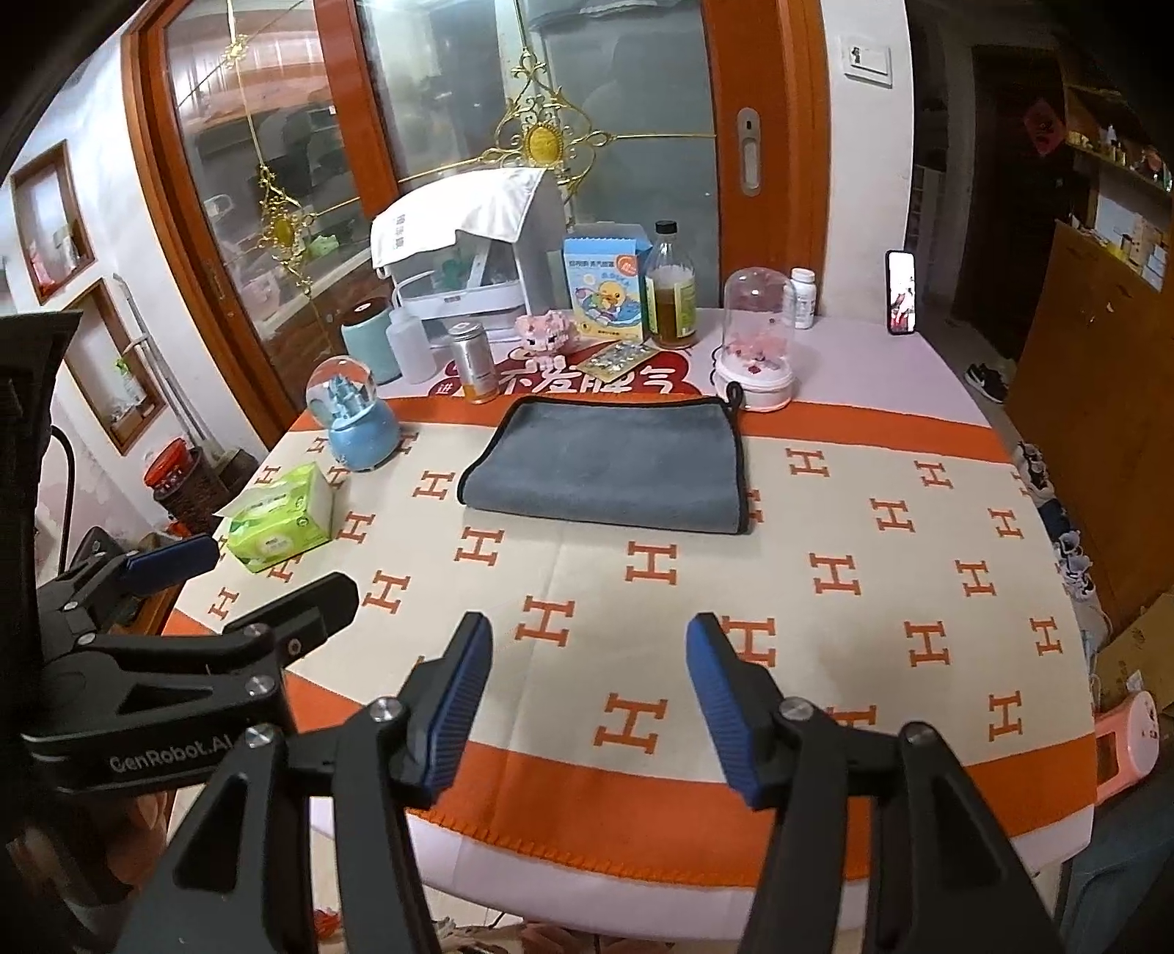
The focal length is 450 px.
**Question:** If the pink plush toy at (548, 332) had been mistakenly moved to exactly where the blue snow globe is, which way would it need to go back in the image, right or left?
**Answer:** right

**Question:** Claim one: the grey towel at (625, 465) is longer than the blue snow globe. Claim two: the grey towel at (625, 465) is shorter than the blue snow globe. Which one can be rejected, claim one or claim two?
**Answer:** claim two

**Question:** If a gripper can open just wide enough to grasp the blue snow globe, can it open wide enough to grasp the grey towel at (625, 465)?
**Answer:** no

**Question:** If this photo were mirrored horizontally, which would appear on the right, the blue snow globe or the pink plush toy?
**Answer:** the blue snow globe

